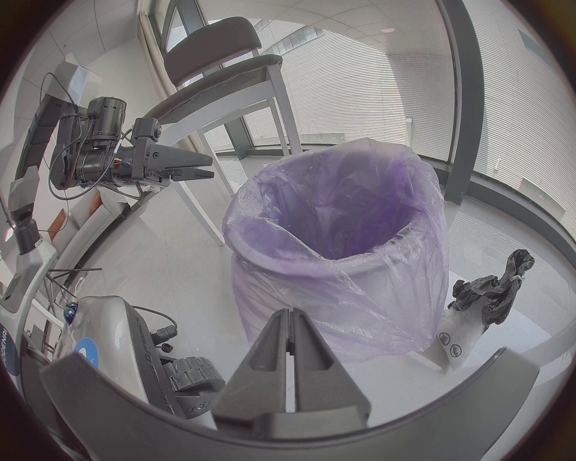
Could you estimate how far the spot at (x=414, y=174) is from the camera? Answer: Depth: 108 millimetres.
In the actual world, the spot at (x=263, y=281) is how far from the spot at (x=180, y=292)? Answer: Looks like 482 millimetres.
I'd like to know the distance between the spot at (x=229, y=93) and the spot at (x=414, y=174). Answer: Roughly 364 millimetres in a straight line.
I'd like the distance from the camera to the spot at (x=229, y=93). Answer: About 252 millimetres from the camera.
Is the spot at (x=310, y=119) or the spot at (x=371, y=257) the nearer one? Answer: Going with the spot at (x=371, y=257).
Distance from camera to the spot at (x=169, y=352): does it exceed 170 millimetres? Reply YES or NO. Answer: YES
